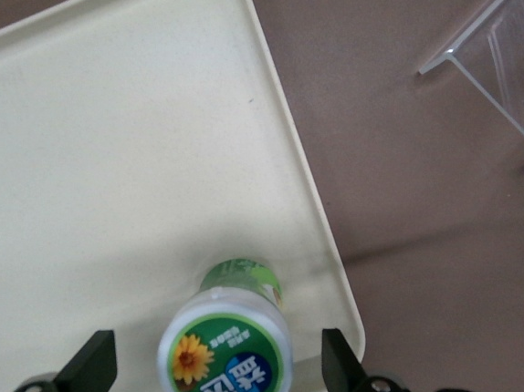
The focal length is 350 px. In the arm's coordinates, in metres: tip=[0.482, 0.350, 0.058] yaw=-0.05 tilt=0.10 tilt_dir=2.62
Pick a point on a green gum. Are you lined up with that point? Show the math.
Green gum: pixel (226, 352)
Where the gripper would land: (222, 332)
Error right in the picture ~ 0.004 m
Error up in the picture ~ -0.001 m
Picture right, in the arm's axes = (cos(yaw), sin(yaw)) = (cos(-0.05), sin(-0.05)) = (0.999, -0.050)
Picture up, in the arm's axes = (-sin(yaw), cos(yaw)) = (0.050, 0.999)
Move = error right * picture right + error up * picture up = 0.004 * (0.999, -0.050) + (-0.001) * (0.050, 0.999) = (0.004, -0.001) m
New position = tip + move = (0.482, 0.350) + (0.004, -0.001) = (0.486, 0.349) m
Length of the move = sqrt(0.004**2 + (-0.001)**2) = 0.004 m
Lined up (within 0.02 m)? 0.004 < 0.02, so yes
